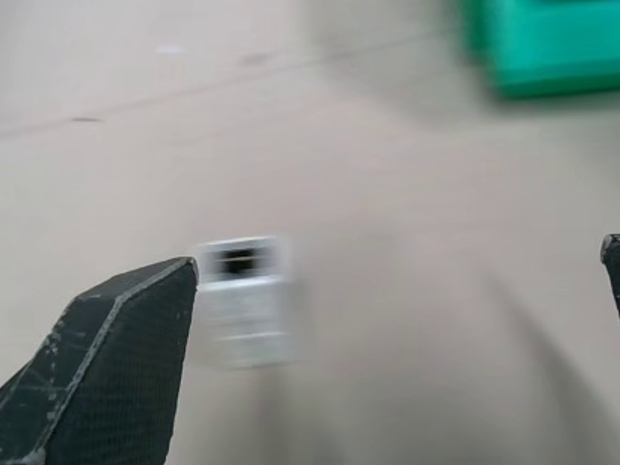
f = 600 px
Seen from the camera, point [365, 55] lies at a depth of 28.0 centimeters.
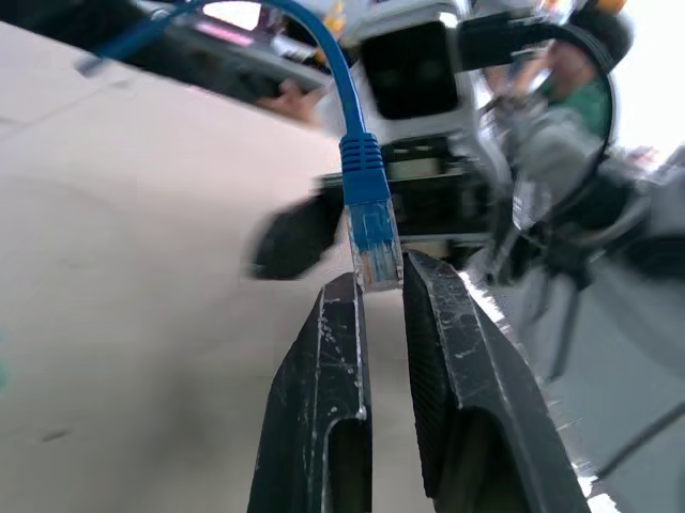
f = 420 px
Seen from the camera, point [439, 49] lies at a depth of 16.4 centimeters.
